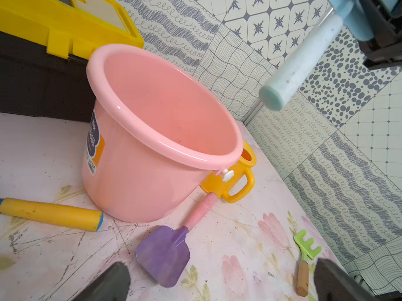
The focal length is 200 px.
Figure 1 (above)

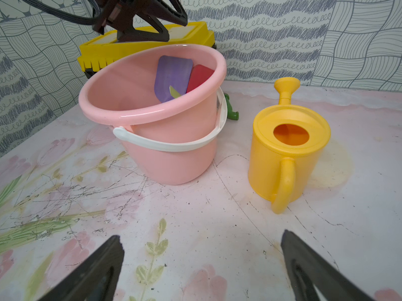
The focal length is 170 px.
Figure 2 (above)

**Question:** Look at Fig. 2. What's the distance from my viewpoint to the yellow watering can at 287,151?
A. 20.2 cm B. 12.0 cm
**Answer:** A

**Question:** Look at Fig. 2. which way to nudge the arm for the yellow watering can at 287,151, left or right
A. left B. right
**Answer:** B

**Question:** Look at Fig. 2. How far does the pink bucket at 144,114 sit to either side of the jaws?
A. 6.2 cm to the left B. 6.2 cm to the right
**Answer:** A

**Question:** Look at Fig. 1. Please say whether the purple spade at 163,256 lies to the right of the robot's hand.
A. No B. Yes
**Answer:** A

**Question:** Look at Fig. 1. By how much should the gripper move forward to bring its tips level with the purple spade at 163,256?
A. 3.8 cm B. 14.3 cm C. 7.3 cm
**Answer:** B

